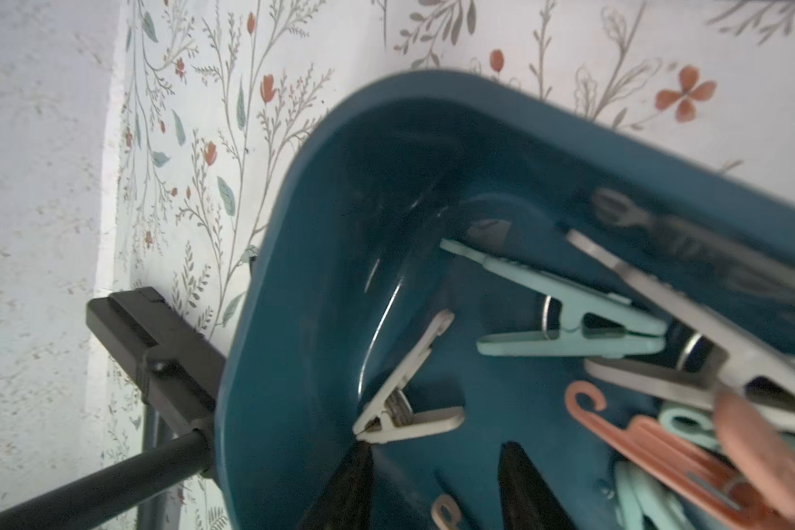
Hey, can you tell whether the gripper is left or right of the peach-pink clothespin @ [771, 489] in this picture?
left

To reach the whitish clothespin @ [387, 421], does the peach-pink clothespin @ [771, 489] need to go left or right, judging by the image?
left

Tell me whether the whitish clothespin @ [387, 421] has to head closer to the camera or farther from the camera to reach the peach-pink clothespin @ [771, 489].
closer

